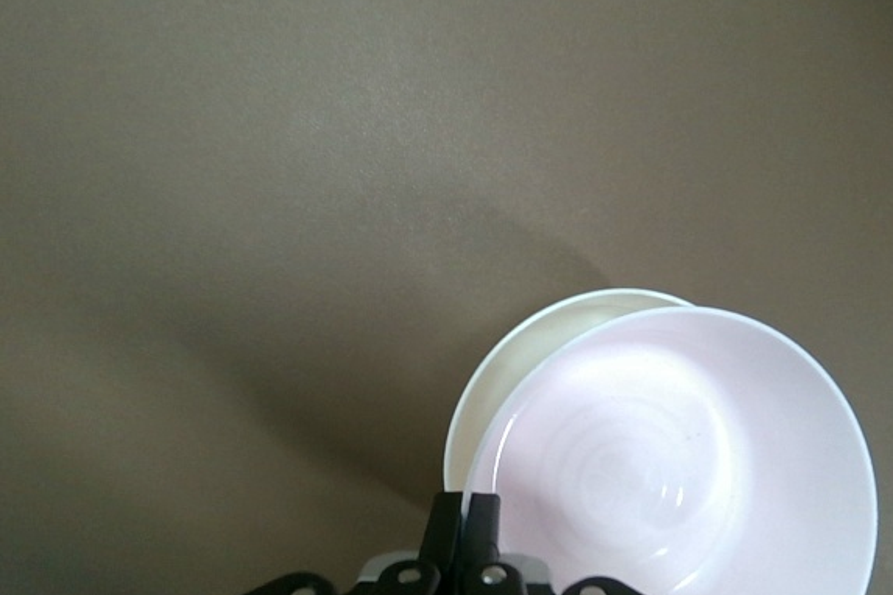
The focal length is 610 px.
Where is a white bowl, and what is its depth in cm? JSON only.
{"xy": [680, 457], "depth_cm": 20.7}
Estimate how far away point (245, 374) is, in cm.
22.1
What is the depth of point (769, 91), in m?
0.243
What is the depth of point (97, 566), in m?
0.218
